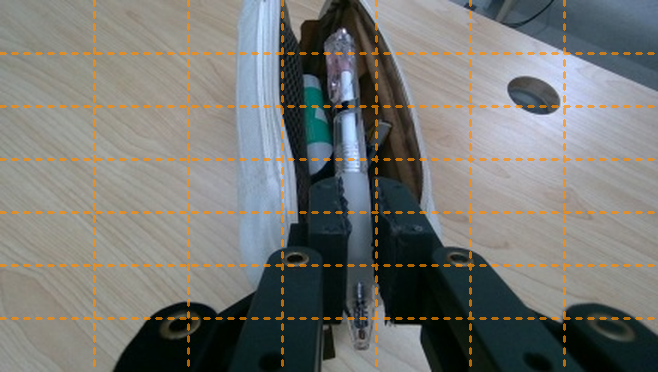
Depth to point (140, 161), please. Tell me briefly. Somewhere near 26.4 centimetres.
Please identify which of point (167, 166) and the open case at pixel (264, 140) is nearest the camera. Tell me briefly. It's the open case at pixel (264, 140).
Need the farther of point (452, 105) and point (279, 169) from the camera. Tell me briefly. I'd go with point (452, 105).
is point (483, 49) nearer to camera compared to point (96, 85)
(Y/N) N
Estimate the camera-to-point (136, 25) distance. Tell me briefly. 34.2 centimetres, roughly.
